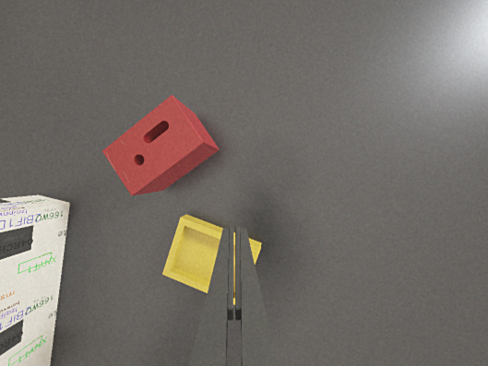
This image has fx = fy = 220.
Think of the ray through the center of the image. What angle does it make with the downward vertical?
7°
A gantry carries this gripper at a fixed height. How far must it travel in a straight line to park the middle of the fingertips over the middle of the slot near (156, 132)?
83 mm
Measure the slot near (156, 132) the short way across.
7 mm
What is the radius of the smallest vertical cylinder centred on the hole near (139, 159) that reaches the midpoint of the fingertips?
81 mm
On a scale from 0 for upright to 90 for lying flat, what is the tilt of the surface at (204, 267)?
90°
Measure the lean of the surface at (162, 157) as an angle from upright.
90°
